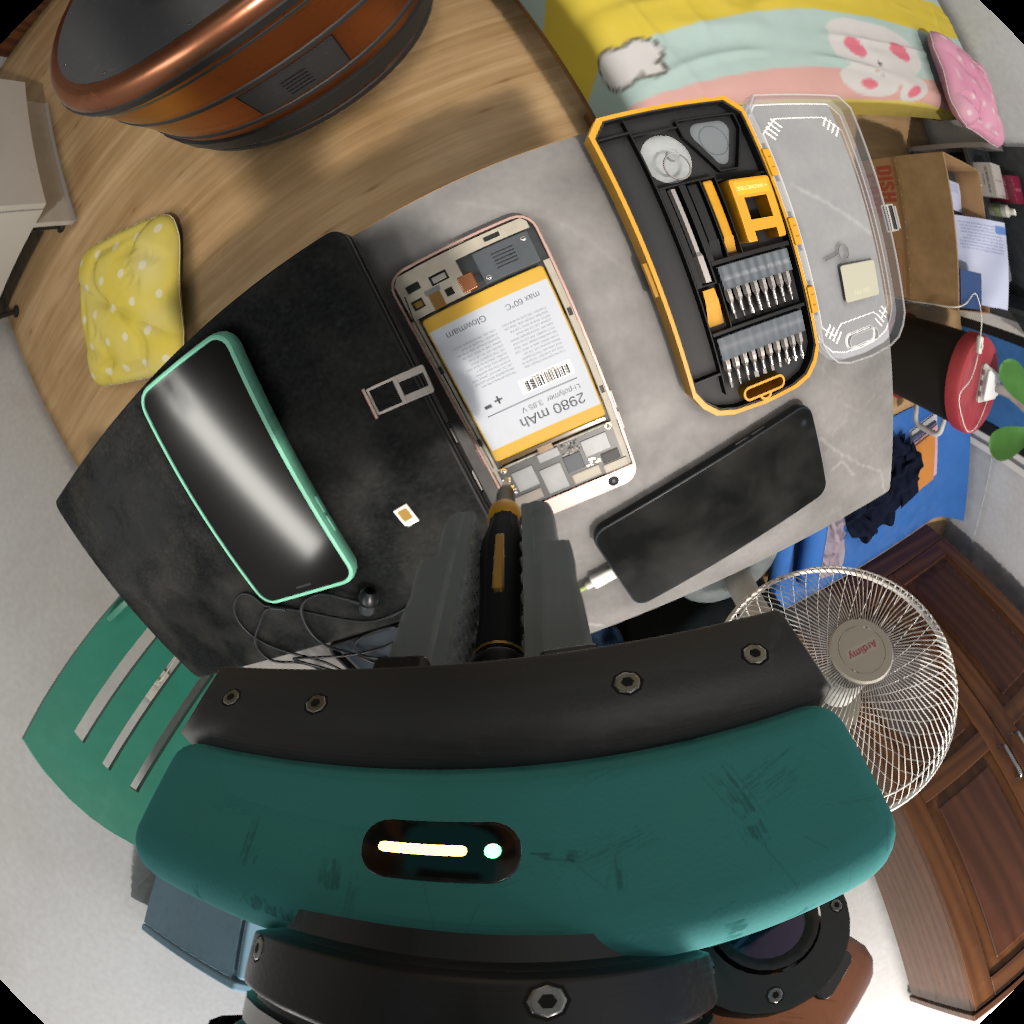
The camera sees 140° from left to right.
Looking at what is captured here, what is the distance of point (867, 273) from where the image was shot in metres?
0.165

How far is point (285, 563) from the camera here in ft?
0.721

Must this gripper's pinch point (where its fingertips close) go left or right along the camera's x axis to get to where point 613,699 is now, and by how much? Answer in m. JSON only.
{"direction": "right", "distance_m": 0.018}

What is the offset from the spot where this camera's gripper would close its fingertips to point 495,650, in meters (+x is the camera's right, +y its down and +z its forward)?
(0.000, 0.026, -0.058)

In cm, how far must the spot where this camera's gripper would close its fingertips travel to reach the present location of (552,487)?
8.5

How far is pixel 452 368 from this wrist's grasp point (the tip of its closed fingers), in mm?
91

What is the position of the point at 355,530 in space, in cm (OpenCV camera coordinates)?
(-8.7, 1.0, 22.2)

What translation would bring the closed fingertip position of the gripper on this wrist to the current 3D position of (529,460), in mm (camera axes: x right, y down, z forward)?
(13, -34, 70)

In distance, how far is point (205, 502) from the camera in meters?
0.197

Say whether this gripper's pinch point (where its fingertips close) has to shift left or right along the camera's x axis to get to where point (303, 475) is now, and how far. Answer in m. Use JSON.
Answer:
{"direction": "left", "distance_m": 0.104}

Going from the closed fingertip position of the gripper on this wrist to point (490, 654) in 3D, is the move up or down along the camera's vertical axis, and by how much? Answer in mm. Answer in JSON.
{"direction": "down", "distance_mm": 26}

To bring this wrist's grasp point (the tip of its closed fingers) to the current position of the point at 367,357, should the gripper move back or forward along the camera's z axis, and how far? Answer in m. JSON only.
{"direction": "forward", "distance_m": 0.023}

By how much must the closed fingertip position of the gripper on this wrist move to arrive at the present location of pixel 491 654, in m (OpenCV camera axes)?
(-0.001, 0.026, -0.060)

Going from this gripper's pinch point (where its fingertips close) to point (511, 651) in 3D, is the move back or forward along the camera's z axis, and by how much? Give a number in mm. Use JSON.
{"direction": "back", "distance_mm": 58}

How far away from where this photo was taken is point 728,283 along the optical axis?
0.550 feet

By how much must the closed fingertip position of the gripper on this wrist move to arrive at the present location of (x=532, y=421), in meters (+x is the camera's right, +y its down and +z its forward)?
(0.014, -0.053, 0.058)

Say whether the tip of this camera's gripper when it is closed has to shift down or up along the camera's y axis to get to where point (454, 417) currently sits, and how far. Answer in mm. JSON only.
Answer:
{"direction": "up", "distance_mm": 56}
